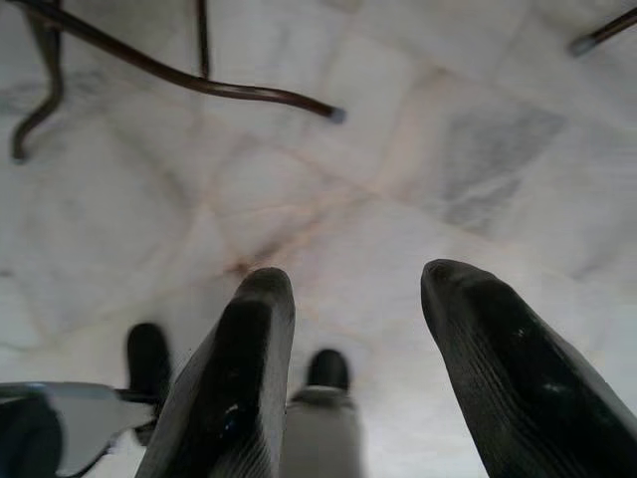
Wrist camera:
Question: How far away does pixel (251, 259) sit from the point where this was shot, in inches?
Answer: 27.2in

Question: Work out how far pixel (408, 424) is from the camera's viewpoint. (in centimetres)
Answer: 62.2cm

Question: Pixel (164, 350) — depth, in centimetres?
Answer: 67.0cm

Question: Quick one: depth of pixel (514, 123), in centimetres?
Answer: 69.8cm

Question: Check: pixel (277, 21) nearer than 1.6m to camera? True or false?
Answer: True

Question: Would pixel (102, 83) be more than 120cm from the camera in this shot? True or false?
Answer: False

